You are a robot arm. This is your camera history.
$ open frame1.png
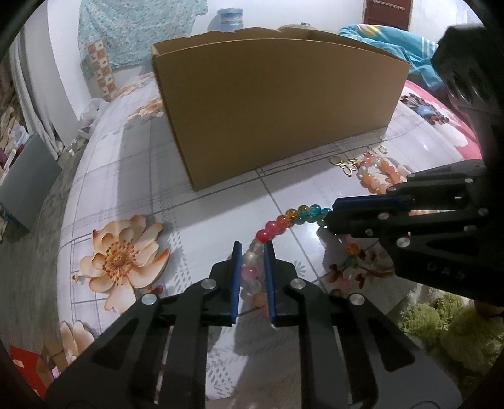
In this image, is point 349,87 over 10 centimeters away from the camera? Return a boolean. True
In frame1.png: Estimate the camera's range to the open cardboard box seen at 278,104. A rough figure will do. Roughly 13 centimeters
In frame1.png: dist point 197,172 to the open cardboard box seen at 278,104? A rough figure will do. Roughly 8 centimeters
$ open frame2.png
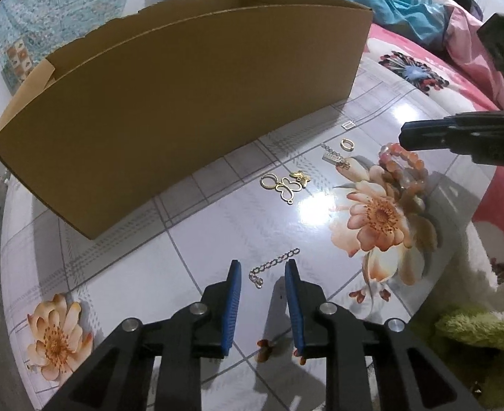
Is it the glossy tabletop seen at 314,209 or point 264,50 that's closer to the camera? Point 264,50
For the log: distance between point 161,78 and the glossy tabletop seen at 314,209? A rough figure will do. Roughly 12 centimeters
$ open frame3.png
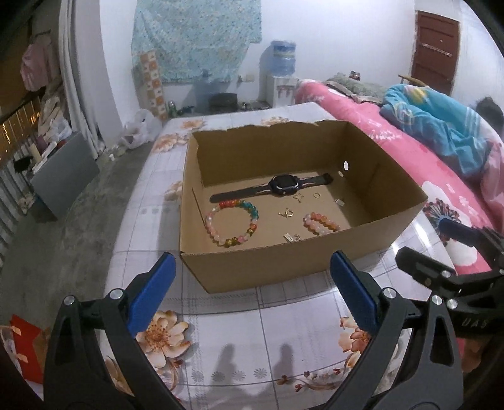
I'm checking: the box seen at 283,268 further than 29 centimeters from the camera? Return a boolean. False
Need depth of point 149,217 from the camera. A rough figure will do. Roughly 31 centimeters
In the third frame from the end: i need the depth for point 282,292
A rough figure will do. Roughly 8 centimeters
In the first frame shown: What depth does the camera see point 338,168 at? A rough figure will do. Roughly 18 centimeters
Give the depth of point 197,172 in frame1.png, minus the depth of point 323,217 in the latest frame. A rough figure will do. -15 centimeters
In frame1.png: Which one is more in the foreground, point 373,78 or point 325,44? Point 325,44
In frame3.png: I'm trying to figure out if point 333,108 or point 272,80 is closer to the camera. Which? Point 333,108
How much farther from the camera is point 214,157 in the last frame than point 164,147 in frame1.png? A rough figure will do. 12 centimeters
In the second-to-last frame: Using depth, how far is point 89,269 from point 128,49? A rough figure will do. Roughly 14 centimeters
